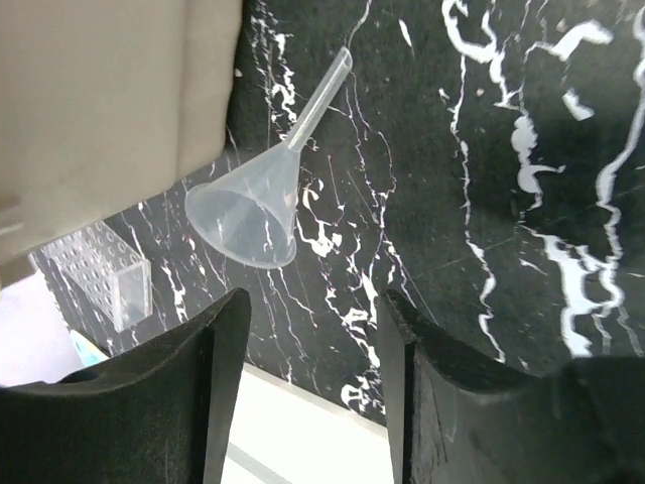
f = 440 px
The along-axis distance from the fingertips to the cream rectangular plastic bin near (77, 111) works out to 5.8 cm.
